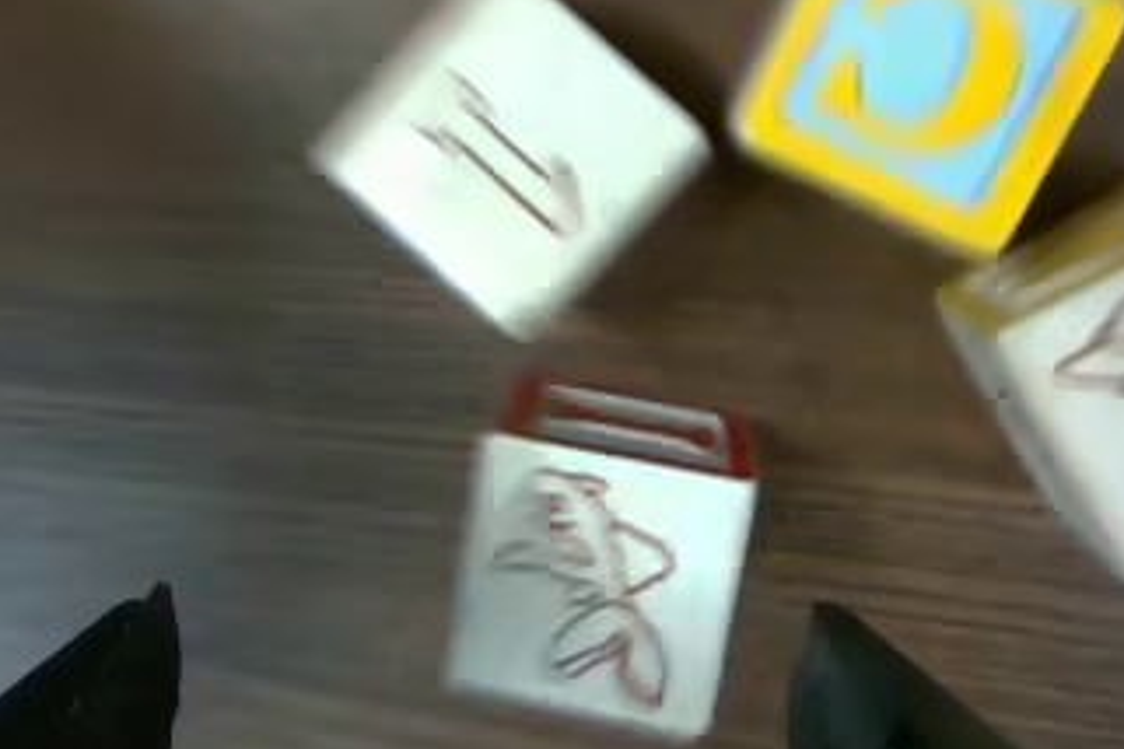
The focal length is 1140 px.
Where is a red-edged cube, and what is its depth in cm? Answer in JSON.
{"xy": [597, 561], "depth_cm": 12.4}
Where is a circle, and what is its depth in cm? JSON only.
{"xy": [933, 54], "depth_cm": 11.2}
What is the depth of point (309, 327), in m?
0.16
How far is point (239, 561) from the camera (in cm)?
16.4
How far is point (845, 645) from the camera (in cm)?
8.3
